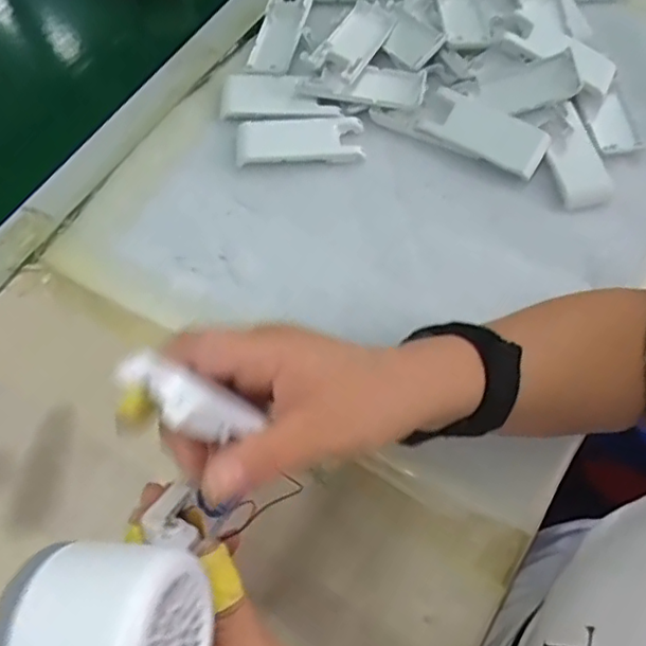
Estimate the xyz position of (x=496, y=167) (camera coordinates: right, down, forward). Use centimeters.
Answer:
(13.7, -12.3, 50.7)

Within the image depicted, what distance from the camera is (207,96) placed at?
53.4 cm

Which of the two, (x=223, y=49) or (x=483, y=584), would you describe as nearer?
(x=483, y=584)

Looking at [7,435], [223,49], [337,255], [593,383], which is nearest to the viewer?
[593,383]

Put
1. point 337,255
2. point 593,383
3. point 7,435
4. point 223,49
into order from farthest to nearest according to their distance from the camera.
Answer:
point 223,49
point 337,255
point 7,435
point 593,383

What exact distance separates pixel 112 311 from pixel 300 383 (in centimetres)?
24.3

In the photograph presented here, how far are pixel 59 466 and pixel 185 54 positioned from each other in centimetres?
38.1

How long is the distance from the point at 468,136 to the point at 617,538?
0.331 meters

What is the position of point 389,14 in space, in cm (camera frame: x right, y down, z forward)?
(5.6, -26.3, 54.6)

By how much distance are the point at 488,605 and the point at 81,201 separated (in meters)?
0.404

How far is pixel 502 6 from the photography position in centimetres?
54.3

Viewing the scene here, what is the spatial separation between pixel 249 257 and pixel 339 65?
0.176 m

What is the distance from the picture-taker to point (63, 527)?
400 mm

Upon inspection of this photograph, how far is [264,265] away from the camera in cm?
48.4

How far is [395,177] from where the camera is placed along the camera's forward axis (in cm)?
50.7

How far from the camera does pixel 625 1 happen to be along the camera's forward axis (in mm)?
570

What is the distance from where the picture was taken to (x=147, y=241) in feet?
1.588

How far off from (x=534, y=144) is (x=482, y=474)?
0.259 metres

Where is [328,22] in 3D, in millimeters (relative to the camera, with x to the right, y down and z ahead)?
(5, -260, 555)

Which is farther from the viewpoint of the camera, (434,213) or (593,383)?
(434,213)

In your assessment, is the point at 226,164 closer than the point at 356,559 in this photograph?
No

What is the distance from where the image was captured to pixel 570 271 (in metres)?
0.476

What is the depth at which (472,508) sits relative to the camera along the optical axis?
1.342 ft
